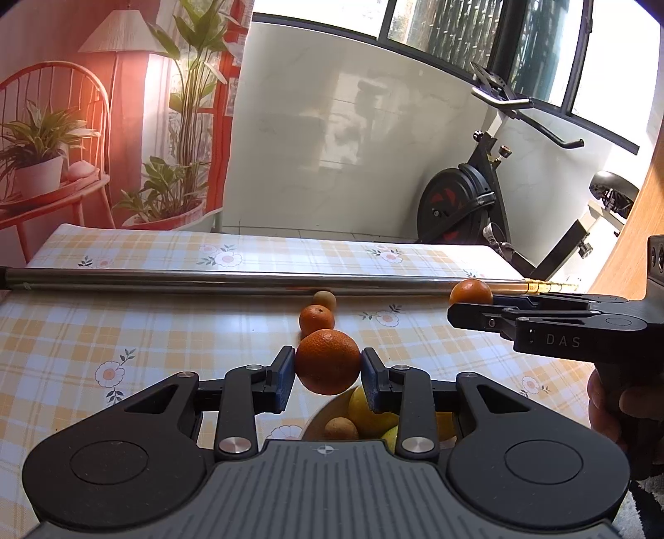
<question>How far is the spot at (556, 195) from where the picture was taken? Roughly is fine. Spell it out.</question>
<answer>one hundred two centimetres</answer>
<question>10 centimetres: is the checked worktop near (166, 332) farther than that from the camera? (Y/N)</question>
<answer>Y</answer>
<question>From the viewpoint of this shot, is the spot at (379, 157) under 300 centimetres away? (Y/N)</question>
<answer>Y</answer>
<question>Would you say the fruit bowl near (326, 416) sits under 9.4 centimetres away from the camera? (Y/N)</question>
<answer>N</answer>
